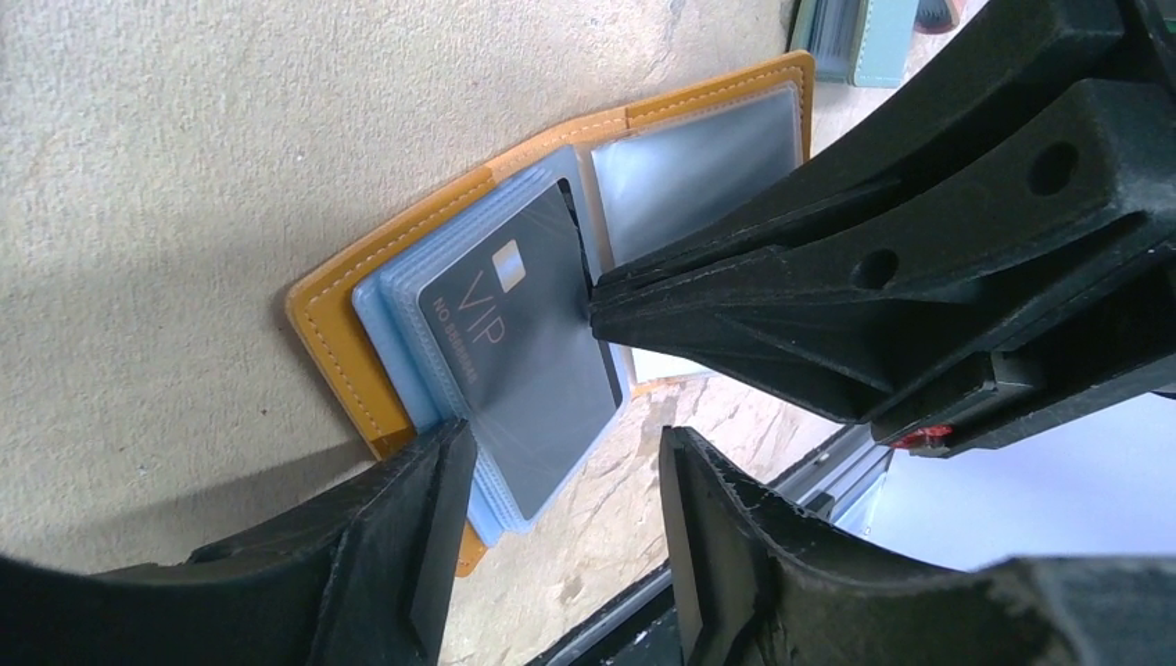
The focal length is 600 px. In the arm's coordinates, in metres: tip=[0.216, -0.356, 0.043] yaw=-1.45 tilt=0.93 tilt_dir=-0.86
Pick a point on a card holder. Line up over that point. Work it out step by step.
Card holder: pixel (325, 304)
Spot straight below the gripper: (518, 410)
Error right in the image ≈ -0.044 m
Error up in the image ≈ 0.039 m
Image right, in the arm's axes = (cos(yaw), sin(yaw)) = (cos(-1.45), sin(-1.45)) = (0.121, -0.993)
Image up, in the arm's axes = (-sin(yaw), cos(yaw)) = (0.993, 0.121)
Move = error right · image right + error up · image up = -0.044 · (0.121, -0.993) + 0.039 · (0.993, 0.121) = (0.033, 0.048) m
Target = tip + move = (0.216, -0.356) + (0.033, 0.048) = (0.249, -0.308) m
Length of the move = √(0.033² + 0.048²) = 0.058 m
Lined up before the move (within 0.02 m)? 0.058 ≥ 0.02, so no
